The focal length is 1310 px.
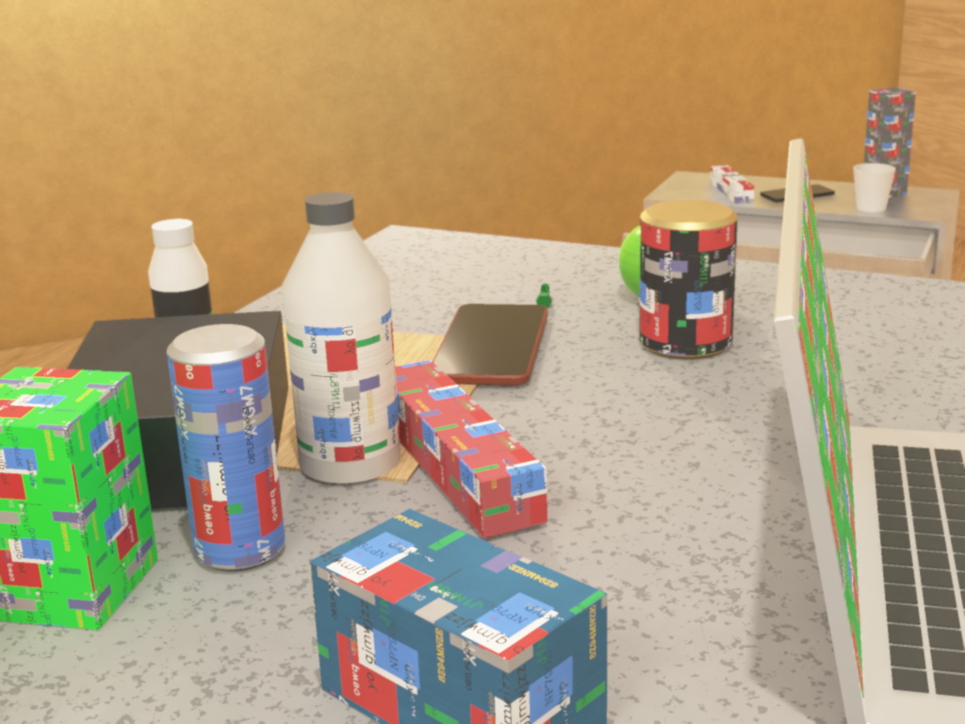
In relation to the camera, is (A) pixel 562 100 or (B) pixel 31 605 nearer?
(B) pixel 31 605

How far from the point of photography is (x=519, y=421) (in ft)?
3.041

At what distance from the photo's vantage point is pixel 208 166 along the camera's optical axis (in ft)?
12.358

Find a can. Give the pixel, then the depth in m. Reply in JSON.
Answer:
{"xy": [687, 278], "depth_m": 0.994}

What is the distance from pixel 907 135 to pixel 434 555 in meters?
2.400

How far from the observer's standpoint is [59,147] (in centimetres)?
359.9

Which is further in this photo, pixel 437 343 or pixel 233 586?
pixel 437 343

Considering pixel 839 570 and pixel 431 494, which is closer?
pixel 839 570

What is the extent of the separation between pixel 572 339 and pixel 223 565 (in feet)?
1.363

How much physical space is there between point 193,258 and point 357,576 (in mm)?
467

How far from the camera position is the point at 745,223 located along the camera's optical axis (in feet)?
9.304

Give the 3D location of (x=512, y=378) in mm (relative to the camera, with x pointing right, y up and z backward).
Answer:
(22, -12, -976)

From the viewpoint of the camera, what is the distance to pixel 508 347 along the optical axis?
3.380ft

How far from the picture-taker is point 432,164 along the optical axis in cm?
401.5

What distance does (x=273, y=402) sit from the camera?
88.0 cm

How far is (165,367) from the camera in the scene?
870mm

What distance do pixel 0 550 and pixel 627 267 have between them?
1.978ft

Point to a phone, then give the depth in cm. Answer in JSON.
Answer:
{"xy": [492, 343], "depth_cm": 103.9}

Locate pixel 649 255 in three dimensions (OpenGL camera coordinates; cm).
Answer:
(12.8, 8.1, -100.6)
